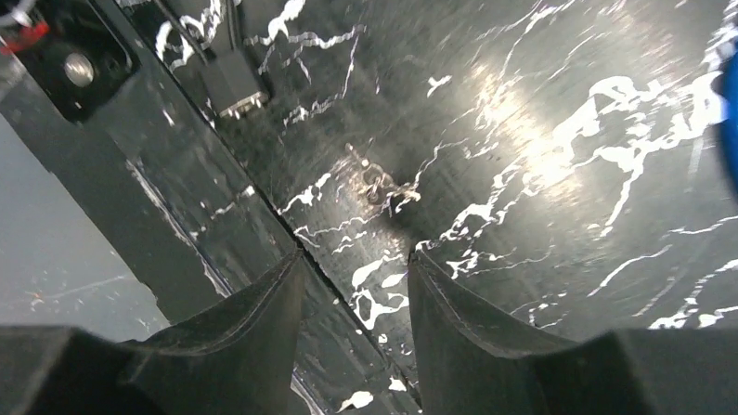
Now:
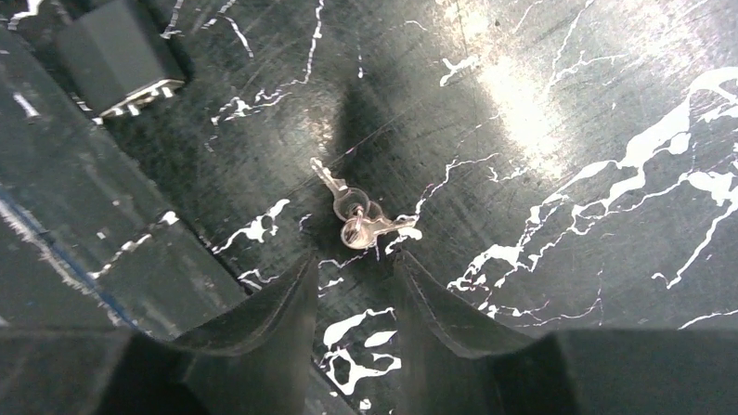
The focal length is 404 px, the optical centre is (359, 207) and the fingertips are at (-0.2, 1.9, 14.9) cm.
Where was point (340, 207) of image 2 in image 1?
[364, 178]
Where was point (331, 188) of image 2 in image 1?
[359, 164]
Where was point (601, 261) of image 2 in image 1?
[549, 215]
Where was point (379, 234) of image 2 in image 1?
[391, 197]
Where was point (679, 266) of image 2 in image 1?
[607, 218]
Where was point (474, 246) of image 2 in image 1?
[458, 205]
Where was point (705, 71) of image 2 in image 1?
[599, 80]
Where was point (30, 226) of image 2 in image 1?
[158, 197]
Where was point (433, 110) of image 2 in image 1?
[424, 111]
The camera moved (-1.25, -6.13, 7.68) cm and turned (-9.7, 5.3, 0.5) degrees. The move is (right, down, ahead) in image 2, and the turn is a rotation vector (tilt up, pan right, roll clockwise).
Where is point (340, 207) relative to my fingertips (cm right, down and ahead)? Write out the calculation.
In image 1: (364, 178)
Lens distortion: small
With the camera's turn undone = (364, 178) rotated by (9.7, -5.3, -0.5) degrees = (326, 108)
Shift in y = 108 − 207 = -99 px
Pixels from centre = 108 − 207 = -99 px
Depth = (focal length × move down − pixels from centre × move ahead) ÷ shift = (404 × (-6.13) − (-99) × 7.68) ÷ (-99) = (-2476.52 − (-760.32)) ÷ (-99) = -1716.2 ÷ (-99) = 17.3 cm
Right of the camera = (x − centre x) × depth ÷ focal length = (340 − 359) × 17.3 ÷ 404 = -0.8 cm
Down from the camera = (y − centre y) × depth ÷ focal length = (207 − 207) × 17.3 ÷ 404 = 0.0 cm
Offset = (right, down, depth) − fingertips = (-0.8, 0.0, 17.3) − (-0.2, 1.9, 14.9) = (-0.6, -1.9, 2.4) cm
Is that point where the fingertips would close? no
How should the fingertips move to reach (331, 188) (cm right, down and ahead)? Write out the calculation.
In image 1: (359, 164)
Lens distortion: small
With the camera's turn undone = (359, 164) rotated by (9.7, -5.3, -0.5) degrees = (320, 93)
Shift in y = 93 − 188 = -95 px
Pixels from centre = 93 − 207 = -114 px
Depth = (focal length × move down − pixels from centre × move ahead) ÷ shift = (404 × (-6.13) − (-114) × 7.68) ÷ (-95) = (-2476.52 − (-875.52)) ÷ (-95) = -1601 ÷ (-95) = 16.9 cm
Right of the camera = (x − centre x) × depth ÷ focal length = (331 − 359) × 16.9 ÷ 404 = -1.2 cm
Down from the camera = (y − centre y) × depth ÷ focal length = (188 − 207) × 16.9 ÷ 404 = -0.8 cm
Offset = (right, down, depth) − fingertips = (-1.2, -0.8, 16.9) − (-0.2, 1.9, 14.9) = (-1.0, -2.7, 2.0) cm
Is that point where the fingertips would close? no
